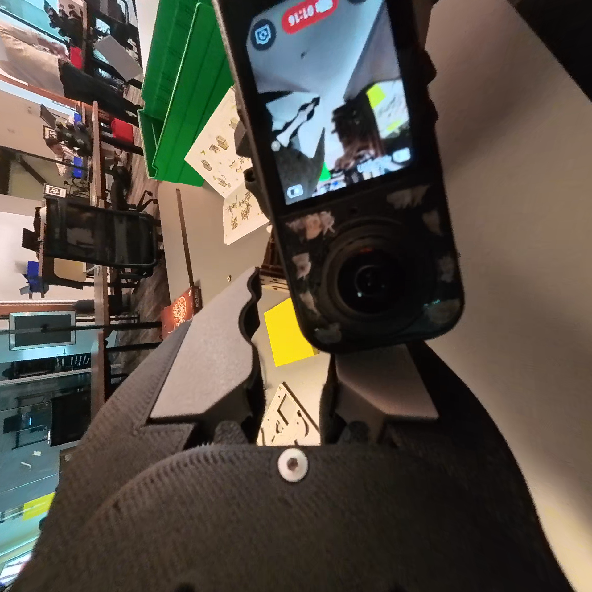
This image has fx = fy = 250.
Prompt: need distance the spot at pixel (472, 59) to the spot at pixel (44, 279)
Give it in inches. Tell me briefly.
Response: Just about 113.3 inches.

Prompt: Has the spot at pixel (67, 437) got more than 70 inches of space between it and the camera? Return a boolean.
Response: True

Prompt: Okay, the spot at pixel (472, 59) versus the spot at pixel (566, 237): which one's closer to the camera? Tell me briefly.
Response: The spot at pixel (566, 237) sits closer.

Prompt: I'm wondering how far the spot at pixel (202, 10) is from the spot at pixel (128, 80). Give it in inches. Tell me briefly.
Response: roughly 181.6 inches

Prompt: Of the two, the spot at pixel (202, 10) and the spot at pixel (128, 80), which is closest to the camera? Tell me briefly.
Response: The nearer one is the spot at pixel (202, 10).

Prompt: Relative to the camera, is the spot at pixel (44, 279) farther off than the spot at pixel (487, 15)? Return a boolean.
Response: True

